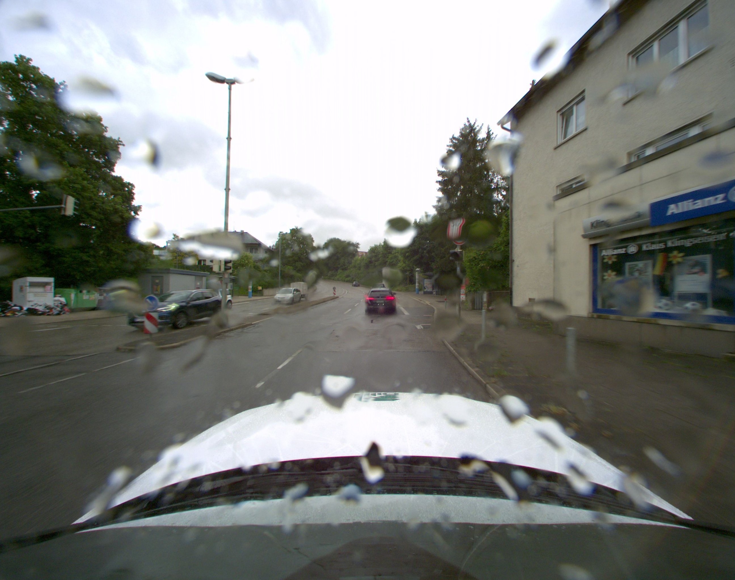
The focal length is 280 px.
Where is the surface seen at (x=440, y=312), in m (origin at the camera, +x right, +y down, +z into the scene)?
(3.96, 1.38, 15.97)

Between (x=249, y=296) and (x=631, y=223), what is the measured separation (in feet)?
127

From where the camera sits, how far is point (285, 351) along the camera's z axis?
22.5 ft

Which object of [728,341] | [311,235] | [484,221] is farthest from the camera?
[311,235]

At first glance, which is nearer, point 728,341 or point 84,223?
point 728,341

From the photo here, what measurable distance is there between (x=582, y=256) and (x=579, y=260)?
4.3 inches

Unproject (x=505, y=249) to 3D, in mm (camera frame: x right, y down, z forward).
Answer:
(7872, -2263, 16328)

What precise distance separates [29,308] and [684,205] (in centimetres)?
2803

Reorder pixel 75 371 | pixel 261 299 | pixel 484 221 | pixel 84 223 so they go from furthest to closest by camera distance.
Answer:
pixel 261 299, pixel 84 223, pixel 484 221, pixel 75 371

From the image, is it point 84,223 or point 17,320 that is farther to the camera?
point 84,223

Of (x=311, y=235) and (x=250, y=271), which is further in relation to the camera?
(x=311, y=235)

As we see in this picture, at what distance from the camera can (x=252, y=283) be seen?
140 feet

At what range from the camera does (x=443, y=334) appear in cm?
847

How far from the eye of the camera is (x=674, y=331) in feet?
16.6

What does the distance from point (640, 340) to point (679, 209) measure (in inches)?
101

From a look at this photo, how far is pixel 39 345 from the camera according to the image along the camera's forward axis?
8.47 m

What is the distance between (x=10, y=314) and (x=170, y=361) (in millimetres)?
16327

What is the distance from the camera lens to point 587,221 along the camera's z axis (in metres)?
6.61

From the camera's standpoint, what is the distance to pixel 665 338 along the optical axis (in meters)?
5.21

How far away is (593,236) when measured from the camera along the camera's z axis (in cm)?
658

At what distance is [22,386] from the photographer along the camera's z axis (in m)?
4.67

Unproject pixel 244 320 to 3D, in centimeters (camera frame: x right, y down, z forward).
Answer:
(-674, 167, 1447)

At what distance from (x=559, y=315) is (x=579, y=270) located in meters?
1.32
